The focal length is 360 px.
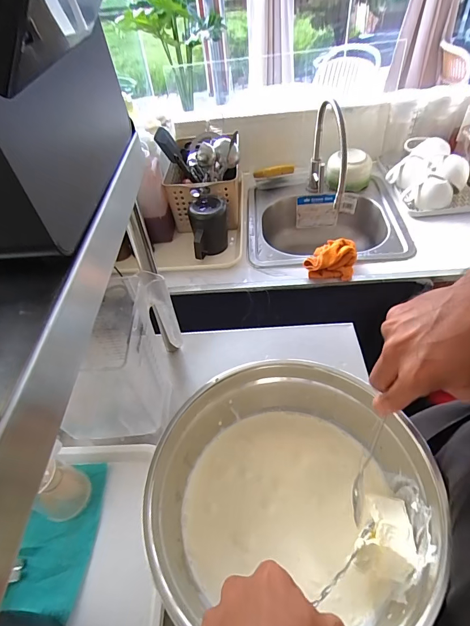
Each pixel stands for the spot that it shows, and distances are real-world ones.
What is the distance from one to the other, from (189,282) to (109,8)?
204.6 centimetres

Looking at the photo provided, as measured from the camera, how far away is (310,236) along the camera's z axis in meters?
1.03

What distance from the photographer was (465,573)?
0.26 meters

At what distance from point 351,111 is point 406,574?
97.4cm

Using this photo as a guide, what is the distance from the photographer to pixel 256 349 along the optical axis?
2.056ft

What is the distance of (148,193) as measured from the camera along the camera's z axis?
2.538 feet

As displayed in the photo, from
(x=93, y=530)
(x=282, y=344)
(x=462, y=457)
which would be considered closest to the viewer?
(x=462, y=457)

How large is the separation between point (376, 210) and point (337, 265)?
0.32m

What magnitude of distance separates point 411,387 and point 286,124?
2.916 feet

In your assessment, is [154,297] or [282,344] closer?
[154,297]

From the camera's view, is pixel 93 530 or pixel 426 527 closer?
pixel 426 527

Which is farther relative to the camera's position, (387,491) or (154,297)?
(154,297)

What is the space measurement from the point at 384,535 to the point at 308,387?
165 mm

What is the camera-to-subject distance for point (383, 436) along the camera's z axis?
0.41 meters

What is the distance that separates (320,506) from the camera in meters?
0.40

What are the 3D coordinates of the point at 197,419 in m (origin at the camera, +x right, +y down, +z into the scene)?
(-0.044, 0.125, 0.423)

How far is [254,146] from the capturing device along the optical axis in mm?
1003

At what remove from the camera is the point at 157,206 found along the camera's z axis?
31.95 inches

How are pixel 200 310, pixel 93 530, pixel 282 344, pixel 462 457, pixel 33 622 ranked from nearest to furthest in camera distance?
pixel 462 457, pixel 33 622, pixel 93 530, pixel 282 344, pixel 200 310

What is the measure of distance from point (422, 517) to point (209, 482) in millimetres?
223

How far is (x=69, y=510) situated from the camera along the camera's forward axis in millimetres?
453

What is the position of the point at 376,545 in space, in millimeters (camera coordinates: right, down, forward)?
(133, 218, 339)

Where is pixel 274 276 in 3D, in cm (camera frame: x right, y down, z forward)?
(8.5, -7.9, 77.9)
